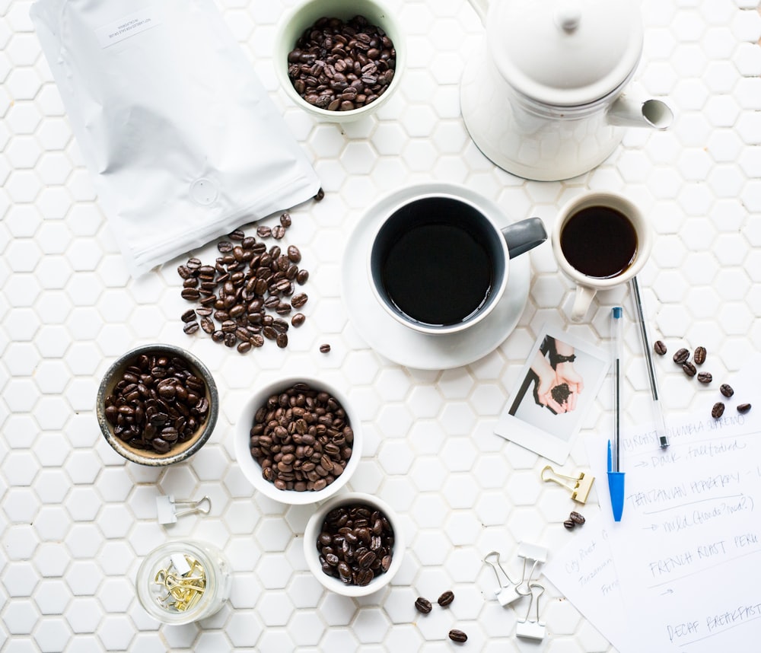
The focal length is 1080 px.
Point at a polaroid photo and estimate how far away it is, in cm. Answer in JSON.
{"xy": [554, 395], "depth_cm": 76.0}
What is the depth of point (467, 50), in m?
0.77
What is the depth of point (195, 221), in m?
0.76
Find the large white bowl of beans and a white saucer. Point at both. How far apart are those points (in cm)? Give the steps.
Large white bowl of beans: at (298, 441), depth ≈ 72.1 cm
White saucer: at (412, 339), depth ≈ 73.8 cm
Offset across the image ≈ 10.3 cm
Depth offset = 73.8 - 72.1 = 1.7 cm
Total distance = √(offset across the image² + depth offset²) = √(10.3² + 1.7²) = 10.4 cm
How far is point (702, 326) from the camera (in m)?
0.77
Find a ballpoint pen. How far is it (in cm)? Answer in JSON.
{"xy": [616, 444], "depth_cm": 75.7}
